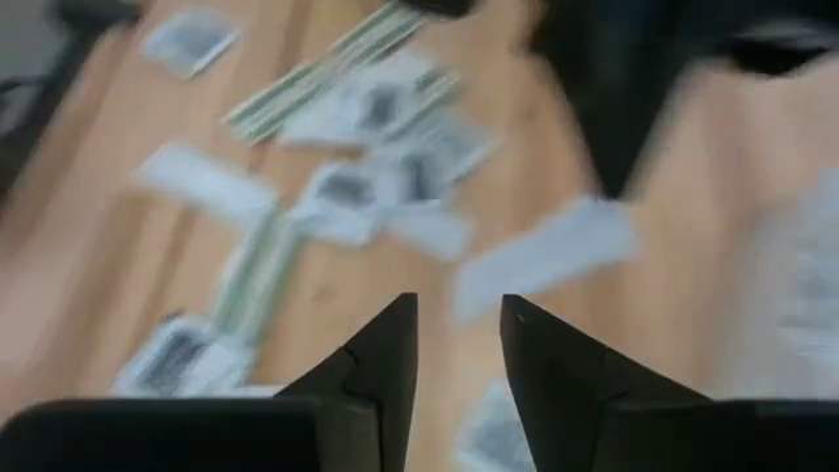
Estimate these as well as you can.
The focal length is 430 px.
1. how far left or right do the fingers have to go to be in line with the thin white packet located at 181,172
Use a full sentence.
The horizontal offset in the image from the tool tip to the thin white packet located at 181,172 is 17.0 cm to the left.
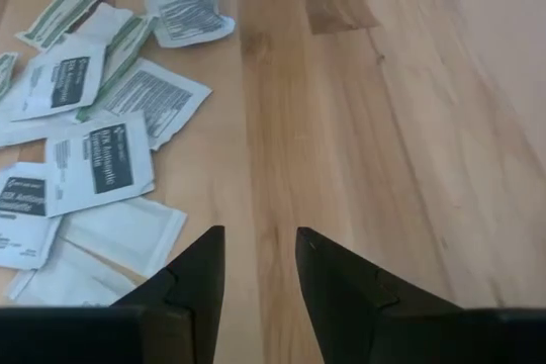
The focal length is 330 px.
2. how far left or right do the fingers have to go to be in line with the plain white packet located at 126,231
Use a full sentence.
The horizontal offset in the image from the tool tip to the plain white packet located at 126,231 is 6.2 cm to the left.
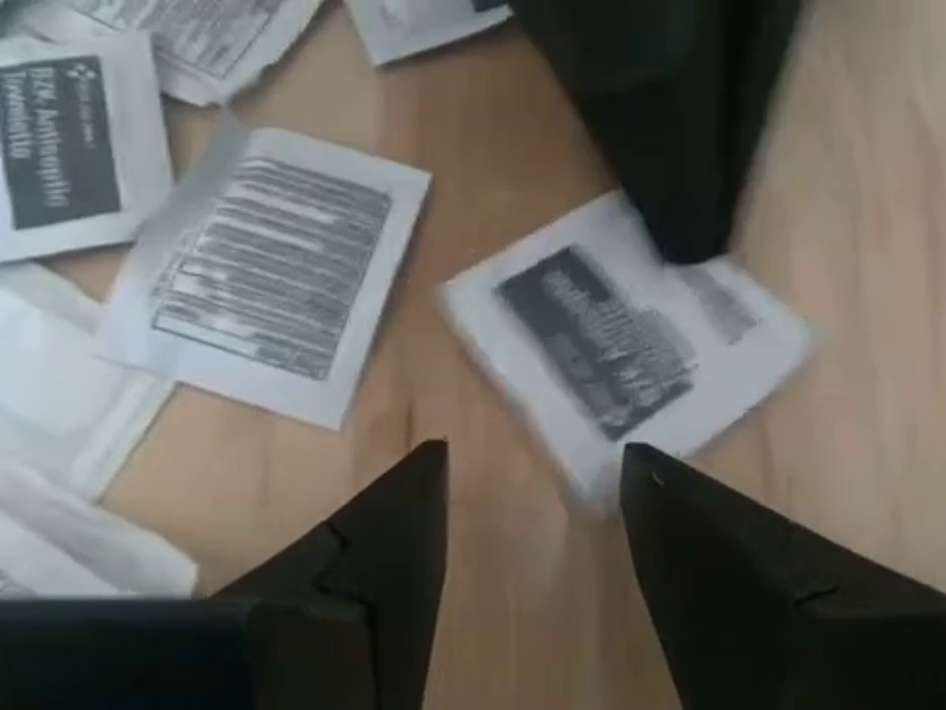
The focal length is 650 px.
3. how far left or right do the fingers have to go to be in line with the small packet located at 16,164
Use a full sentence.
The horizontal offset in the image from the tool tip to the small packet located at 16,164 is 10.4 cm to the left.
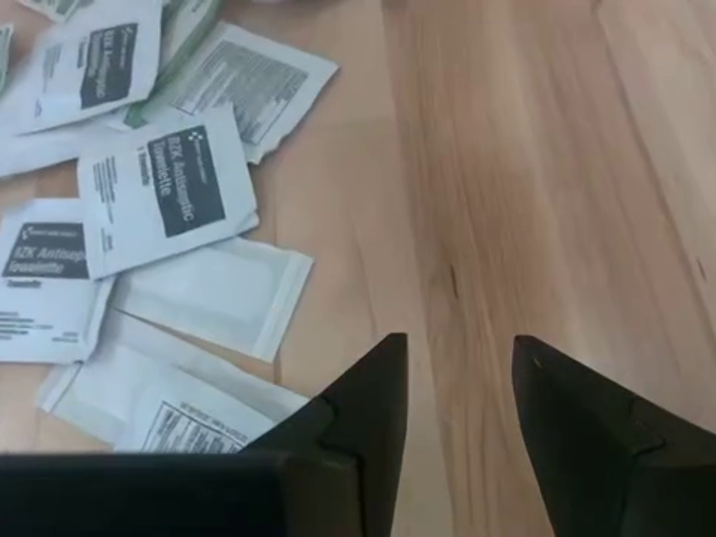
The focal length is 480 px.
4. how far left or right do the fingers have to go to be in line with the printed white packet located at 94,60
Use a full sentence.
The horizontal offset in the image from the tool tip to the printed white packet located at 94,60 is 13.6 cm to the left.
